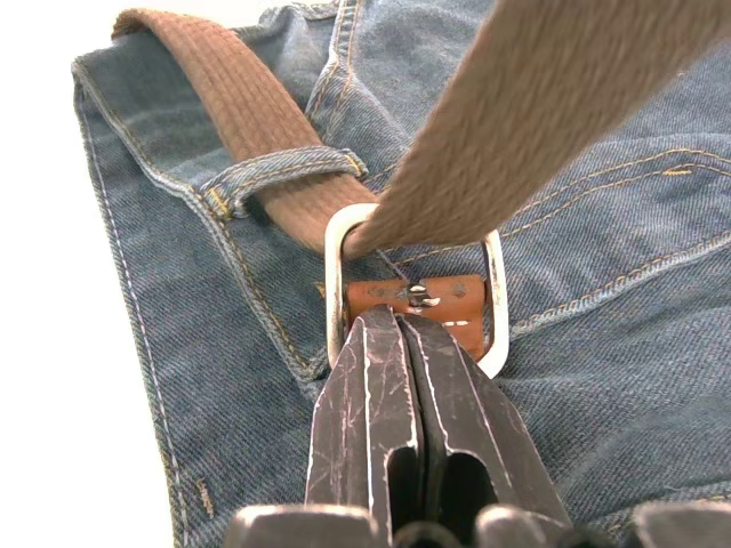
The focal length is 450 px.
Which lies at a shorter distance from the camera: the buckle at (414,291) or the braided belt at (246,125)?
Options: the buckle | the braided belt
the buckle

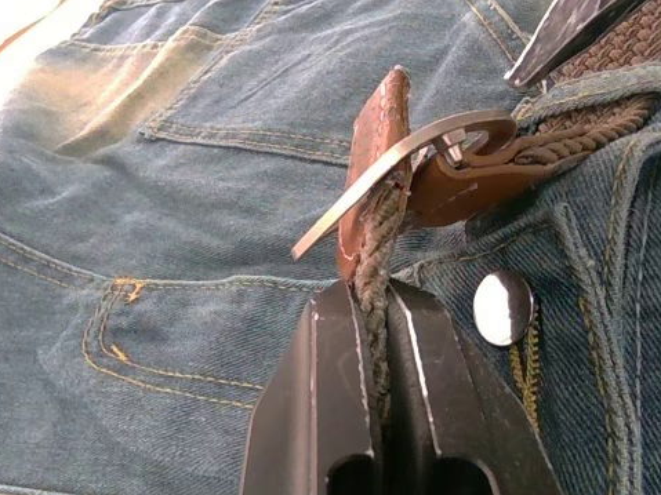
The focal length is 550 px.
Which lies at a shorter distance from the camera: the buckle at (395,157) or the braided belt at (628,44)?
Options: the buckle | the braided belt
the buckle

